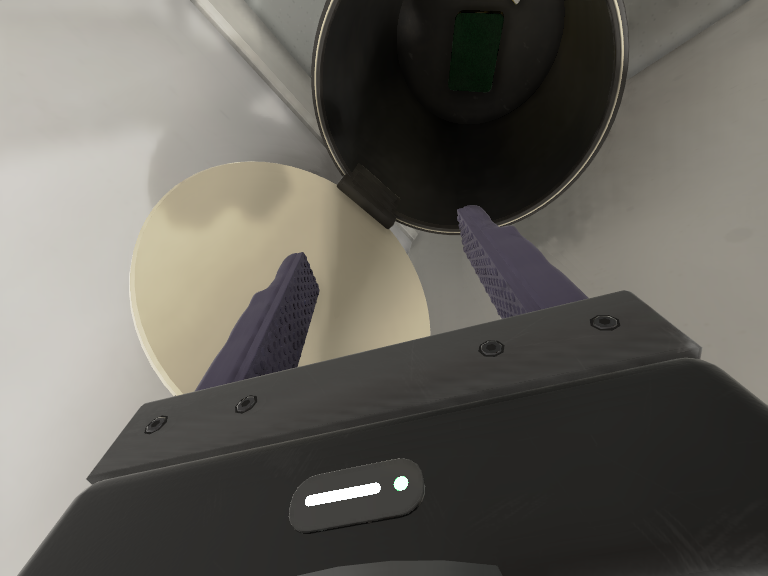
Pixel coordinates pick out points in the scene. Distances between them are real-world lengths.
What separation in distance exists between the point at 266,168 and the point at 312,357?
17.1 cm

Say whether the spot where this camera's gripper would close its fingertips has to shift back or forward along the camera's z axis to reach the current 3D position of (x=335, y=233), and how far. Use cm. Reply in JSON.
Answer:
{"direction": "forward", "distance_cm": 14.5}

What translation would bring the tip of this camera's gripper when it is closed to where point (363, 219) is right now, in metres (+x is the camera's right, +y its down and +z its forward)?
(-0.021, -0.050, 0.177)

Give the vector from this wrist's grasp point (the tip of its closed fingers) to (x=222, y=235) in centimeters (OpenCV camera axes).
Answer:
(-11.8, -2.0, 7.6)

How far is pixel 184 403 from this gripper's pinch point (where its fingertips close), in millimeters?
122

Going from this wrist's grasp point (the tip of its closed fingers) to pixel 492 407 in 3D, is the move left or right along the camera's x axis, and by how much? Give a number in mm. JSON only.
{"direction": "right", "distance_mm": 16}

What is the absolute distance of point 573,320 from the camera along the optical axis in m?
0.068

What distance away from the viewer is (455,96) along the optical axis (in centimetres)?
57.8

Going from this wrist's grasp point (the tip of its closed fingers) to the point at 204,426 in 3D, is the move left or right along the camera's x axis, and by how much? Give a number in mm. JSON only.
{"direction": "left", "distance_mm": 36}

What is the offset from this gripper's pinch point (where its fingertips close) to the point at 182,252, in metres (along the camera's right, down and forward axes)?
(-0.134, -0.005, 0.053)

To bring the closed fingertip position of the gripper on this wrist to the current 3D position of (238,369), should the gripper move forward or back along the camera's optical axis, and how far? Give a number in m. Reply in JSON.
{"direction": "back", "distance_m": 0.079}

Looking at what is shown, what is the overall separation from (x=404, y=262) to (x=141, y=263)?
0.748ft

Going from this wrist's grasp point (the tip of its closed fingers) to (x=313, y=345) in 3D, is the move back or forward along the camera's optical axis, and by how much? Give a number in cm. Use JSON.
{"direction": "forward", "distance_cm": 8.3}

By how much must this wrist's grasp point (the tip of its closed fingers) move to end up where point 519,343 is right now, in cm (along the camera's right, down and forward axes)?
(2.5, 2.9, -11.8)

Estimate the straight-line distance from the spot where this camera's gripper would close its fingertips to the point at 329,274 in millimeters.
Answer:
129

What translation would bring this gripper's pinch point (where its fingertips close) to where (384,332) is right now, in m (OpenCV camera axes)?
(0.000, 0.058, 0.130)

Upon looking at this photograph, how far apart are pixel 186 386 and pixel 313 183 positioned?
0.211 m

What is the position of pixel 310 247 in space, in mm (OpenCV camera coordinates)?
(-62, -34, 305)

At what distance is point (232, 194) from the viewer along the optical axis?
0.281 m

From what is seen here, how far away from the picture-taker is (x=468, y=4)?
0.497 meters
